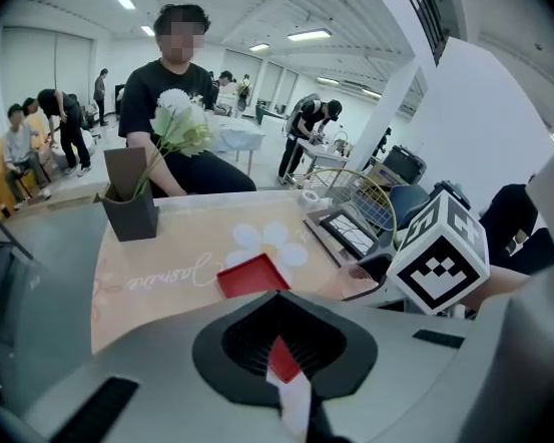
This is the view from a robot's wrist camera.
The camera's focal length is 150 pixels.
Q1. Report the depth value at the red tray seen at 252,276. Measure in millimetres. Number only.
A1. 264

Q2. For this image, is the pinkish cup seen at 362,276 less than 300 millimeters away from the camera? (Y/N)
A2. Y

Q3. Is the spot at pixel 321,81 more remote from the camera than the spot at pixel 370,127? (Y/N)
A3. Y

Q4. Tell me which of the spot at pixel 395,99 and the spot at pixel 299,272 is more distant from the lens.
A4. spot at pixel 395,99

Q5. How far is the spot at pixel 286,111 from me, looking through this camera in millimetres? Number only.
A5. 5039

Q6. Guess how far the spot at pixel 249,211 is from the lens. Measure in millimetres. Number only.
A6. 383

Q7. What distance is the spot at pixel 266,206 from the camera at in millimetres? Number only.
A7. 416

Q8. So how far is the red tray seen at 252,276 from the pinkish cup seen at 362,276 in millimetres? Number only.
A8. 185

